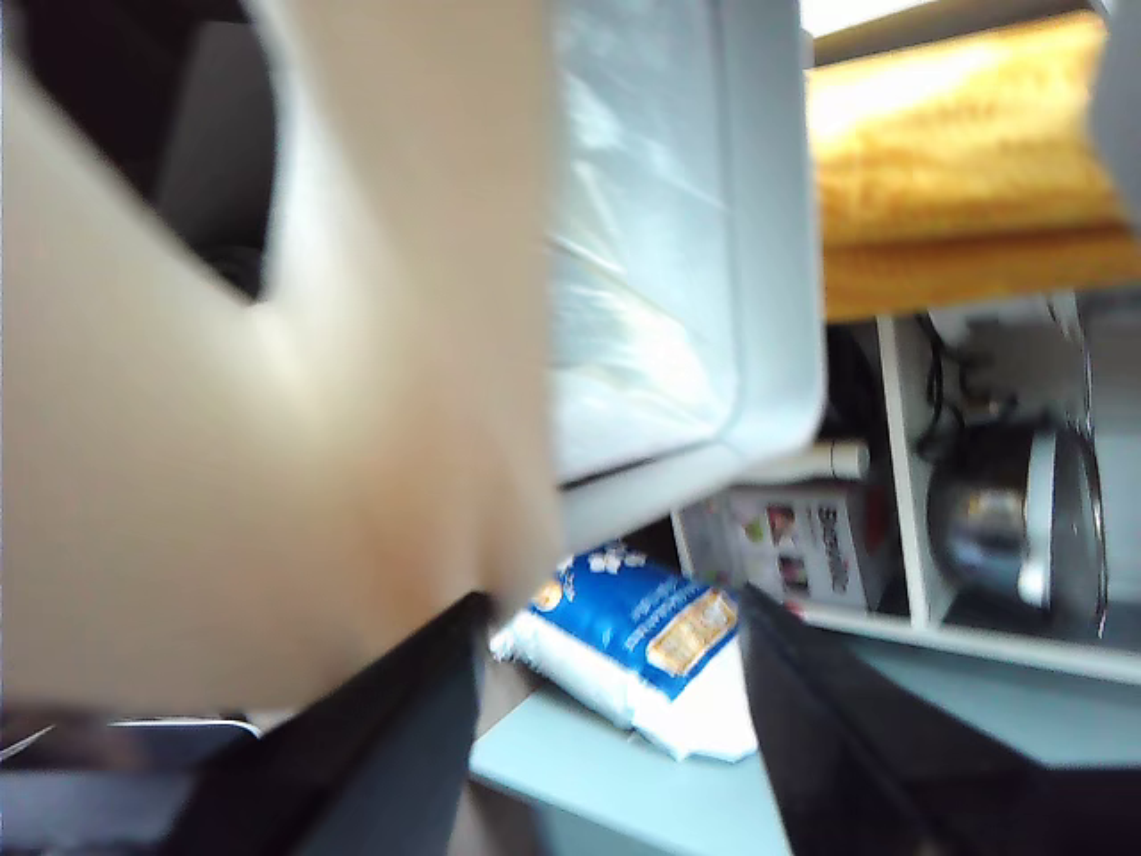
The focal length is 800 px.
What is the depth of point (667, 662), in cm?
97.9
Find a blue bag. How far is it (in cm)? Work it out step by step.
Position in the image: (624, 651)
Opposite edges: (609, 720), (688, 578)
Span in pixels = √((688 − 609)² + (720 − 578)²) = 162 px
True span ≈ 21.2 cm
Distance from the camera = focal length × true span ÷ span in pixels = 800 × 21.2 ÷ 162 = 104.7 cm
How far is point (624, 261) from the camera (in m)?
0.283
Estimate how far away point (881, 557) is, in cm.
104.5
